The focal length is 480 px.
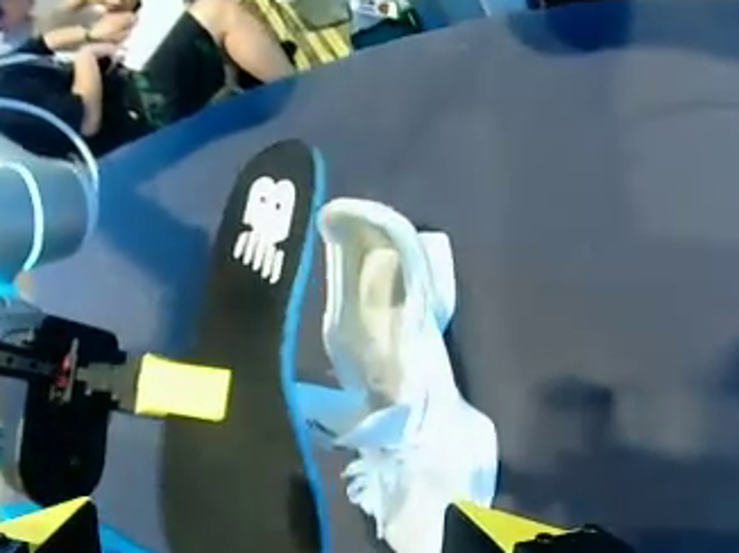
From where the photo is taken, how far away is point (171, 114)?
1.26 m

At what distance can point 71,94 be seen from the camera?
3.568ft

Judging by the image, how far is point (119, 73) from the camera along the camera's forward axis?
1225 mm

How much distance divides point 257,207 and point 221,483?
0.436 ft

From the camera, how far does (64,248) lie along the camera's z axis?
373 mm

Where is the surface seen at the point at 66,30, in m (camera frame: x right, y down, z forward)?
(-1.005, -0.920, 1.291)

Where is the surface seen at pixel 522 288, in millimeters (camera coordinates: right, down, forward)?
(129, 8, 390)

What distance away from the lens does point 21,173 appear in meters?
0.33

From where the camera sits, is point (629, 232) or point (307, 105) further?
point (307, 105)

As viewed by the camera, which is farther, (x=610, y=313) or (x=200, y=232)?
(x=200, y=232)

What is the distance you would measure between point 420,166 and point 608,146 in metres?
0.19

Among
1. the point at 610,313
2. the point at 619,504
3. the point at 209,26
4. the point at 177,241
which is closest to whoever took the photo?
the point at 619,504

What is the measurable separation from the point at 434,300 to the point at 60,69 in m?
1.31

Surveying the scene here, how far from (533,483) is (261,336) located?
26.5cm

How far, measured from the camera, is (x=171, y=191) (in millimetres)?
663

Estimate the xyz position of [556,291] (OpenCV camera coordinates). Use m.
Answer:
(0.155, 0.009, 0.376)

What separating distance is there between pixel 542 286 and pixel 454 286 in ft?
0.26

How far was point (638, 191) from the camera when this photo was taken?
1.187 feet

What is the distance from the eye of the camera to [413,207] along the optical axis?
462 mm

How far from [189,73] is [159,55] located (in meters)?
0.10

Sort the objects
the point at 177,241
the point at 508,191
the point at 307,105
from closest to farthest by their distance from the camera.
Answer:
the point at 508,191 → the point at 307,105 → the point at 177,241

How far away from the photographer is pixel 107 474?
0.57m

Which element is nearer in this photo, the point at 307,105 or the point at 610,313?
the point at 610,313
